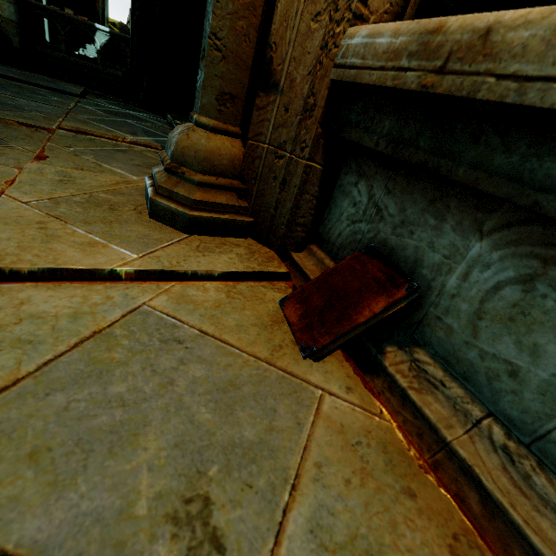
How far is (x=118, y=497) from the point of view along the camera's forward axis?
45 cm

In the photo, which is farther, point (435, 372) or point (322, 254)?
point (322, 254)

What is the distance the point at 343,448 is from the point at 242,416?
23 centimetres

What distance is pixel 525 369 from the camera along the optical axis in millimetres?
607

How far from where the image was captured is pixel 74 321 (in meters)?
0.70

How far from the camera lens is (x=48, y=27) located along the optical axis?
42.5 feet

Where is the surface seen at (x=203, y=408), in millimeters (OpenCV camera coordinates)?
(-158, 276, 611)

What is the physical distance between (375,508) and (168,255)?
89 cm

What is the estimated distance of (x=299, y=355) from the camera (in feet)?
2.70

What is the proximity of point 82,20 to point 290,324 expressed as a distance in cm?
1432

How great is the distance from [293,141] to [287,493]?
107 centimetres

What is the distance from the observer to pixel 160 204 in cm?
115

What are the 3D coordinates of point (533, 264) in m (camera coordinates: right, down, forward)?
(0.53, -0.03, 0.60)

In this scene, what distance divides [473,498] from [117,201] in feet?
4.95

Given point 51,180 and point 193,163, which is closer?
point 193,163

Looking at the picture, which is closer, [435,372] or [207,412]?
[207,412]

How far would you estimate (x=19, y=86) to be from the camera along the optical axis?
2868 mm

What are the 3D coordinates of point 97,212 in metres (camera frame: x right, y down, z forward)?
(-0.69, -0.25, 1.11)

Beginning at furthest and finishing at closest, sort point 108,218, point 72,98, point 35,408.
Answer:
point 72,98 > point 108,218 > point 35,408

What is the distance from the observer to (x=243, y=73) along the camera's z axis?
3.49ft

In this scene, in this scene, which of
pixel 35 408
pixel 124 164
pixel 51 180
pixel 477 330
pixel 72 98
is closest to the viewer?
pixel 35 408

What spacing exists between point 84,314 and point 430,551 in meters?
0.88

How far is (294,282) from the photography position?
122 cm
